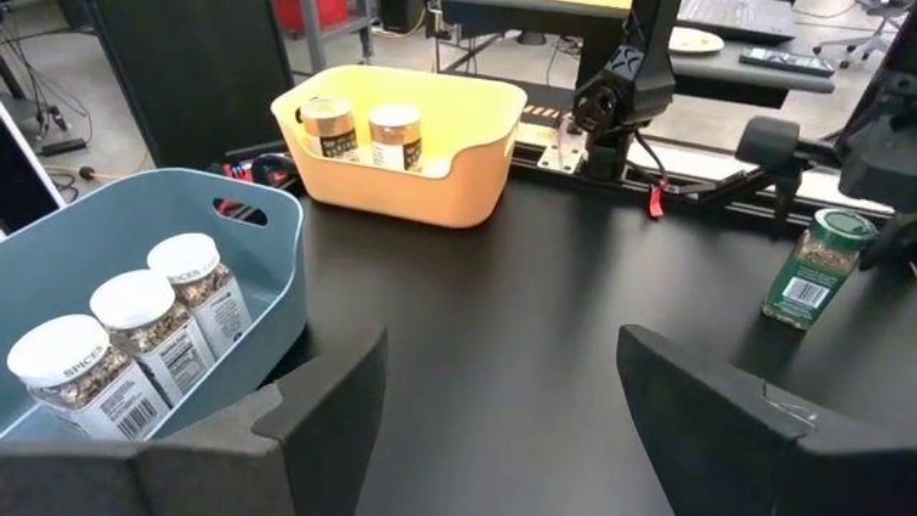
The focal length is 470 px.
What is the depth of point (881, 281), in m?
0.49
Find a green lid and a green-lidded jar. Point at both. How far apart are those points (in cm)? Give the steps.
Green lid: pixel (841, 228), depth ≈ 37.7 cm
Green-lidded jar: pixel (820, 265), depth ≈ 39.1 cm
Offset across the image ≈ 3.1 cm
Depth offset = 39.1 - 37.7 = 1.4 cm
Straight-line distance = sqrt(offset across the image^2 + depth offset^2) = sqrt(3.1^2 + 1.4^2) = 3.4 cm
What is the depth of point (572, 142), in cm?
70.7
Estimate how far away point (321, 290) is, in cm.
47.4
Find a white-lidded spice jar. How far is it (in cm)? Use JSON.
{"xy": [80, 374], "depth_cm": 27.5}
